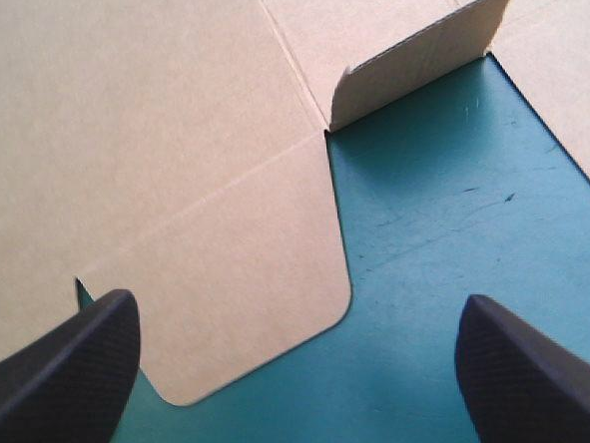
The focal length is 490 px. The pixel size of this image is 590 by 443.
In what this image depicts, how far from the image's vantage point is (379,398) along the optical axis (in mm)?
238

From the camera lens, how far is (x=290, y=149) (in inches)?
11.33

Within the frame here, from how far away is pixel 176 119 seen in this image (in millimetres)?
319

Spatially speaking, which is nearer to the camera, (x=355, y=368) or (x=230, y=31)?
(x=355, y=368)

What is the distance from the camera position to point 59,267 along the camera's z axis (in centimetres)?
31.6

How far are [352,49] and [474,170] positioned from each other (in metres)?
0.104

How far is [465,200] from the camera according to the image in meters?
0.249

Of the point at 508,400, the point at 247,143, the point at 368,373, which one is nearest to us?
the point at 508,400

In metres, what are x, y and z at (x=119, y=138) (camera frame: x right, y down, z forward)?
(-0.118, -0.056, 0.330)

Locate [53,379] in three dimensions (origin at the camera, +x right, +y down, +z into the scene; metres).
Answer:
(-0.040, 0.026, 0.084)

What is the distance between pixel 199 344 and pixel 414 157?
15.5 cm

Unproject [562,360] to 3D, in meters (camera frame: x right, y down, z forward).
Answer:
(0.048, 0.025, 0.090)

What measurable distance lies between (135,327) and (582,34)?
258 mm

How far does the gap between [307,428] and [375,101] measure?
0.169m

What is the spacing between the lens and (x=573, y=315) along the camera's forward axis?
22.1 centimetres

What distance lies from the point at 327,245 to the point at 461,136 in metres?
0.091

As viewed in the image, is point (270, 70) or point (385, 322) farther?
point (270, 70)

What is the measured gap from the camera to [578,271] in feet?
0.736

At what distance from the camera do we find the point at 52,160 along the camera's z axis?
342mm

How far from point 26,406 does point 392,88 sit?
22.1 centimetres

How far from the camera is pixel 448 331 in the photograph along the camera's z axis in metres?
0.236

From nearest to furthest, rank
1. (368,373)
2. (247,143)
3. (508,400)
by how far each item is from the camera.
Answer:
1. (508,400)
2. (368,373)
3. (247,143)

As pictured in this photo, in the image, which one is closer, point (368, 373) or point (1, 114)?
point (368, 373)
